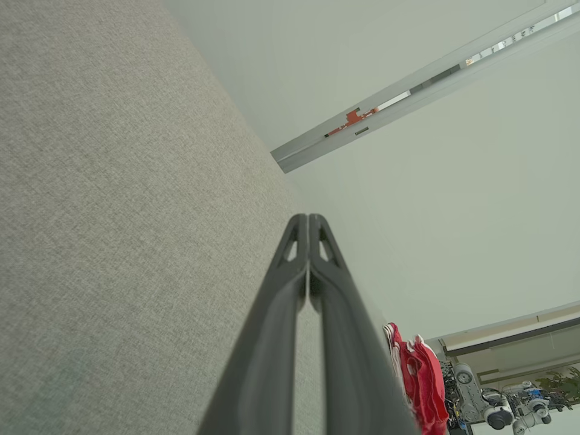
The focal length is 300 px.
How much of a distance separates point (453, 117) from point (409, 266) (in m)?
0.504

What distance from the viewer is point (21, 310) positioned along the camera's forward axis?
0.453ft

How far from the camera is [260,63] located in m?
0.664

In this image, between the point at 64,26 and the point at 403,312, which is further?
the point at 403,312

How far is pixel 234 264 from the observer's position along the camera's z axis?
272 mm

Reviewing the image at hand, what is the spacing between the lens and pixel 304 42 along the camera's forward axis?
62.7cm

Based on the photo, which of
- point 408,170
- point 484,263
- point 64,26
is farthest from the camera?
point 484,263

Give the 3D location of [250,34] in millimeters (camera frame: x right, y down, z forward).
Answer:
(-86, -402, 630)

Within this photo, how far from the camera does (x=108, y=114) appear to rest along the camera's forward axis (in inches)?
8.45

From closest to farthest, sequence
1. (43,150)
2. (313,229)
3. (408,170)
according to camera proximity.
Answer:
(313,229) < (43,150) < (408,170)

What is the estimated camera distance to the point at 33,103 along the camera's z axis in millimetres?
171

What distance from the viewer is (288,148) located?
783mm

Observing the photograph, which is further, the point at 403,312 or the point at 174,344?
the point at 403,312

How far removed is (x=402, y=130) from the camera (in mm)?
717

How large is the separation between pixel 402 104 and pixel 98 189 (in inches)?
26.66

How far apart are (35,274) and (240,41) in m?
0.649

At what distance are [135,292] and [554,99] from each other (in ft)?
2.918

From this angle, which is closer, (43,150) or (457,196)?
(43,150)

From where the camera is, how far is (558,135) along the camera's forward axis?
677 mm

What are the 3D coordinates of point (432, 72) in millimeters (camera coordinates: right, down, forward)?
(318, -323, 634)

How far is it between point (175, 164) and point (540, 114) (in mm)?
818

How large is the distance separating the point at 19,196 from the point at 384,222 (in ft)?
2.794

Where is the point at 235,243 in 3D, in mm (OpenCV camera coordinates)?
(-52, 25, 285)
